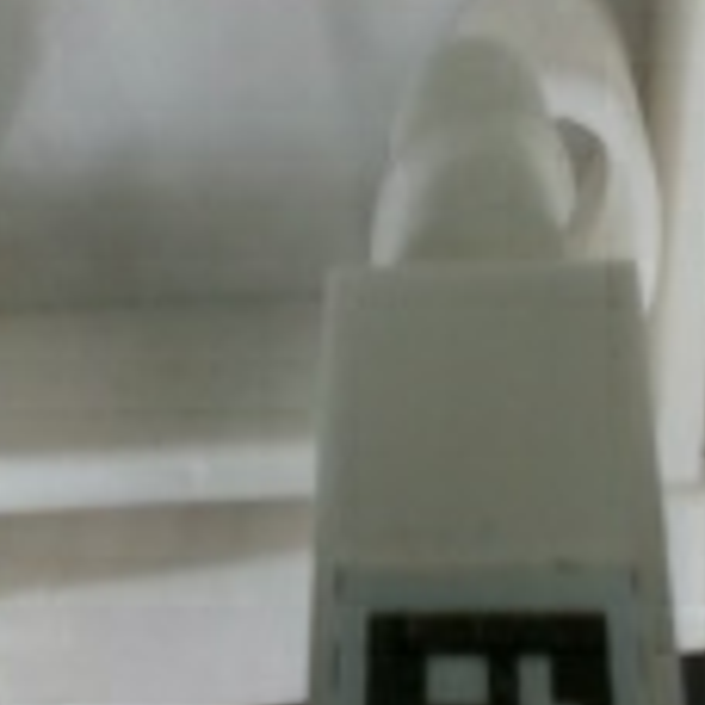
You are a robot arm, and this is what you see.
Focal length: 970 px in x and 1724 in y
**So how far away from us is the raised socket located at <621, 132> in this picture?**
around 0.143 metres

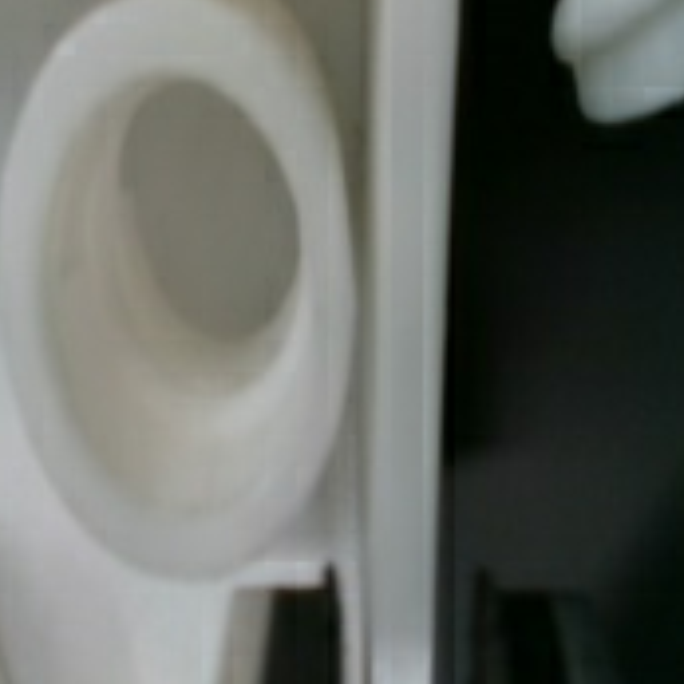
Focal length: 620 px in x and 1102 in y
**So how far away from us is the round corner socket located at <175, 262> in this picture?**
around 0.083 metres

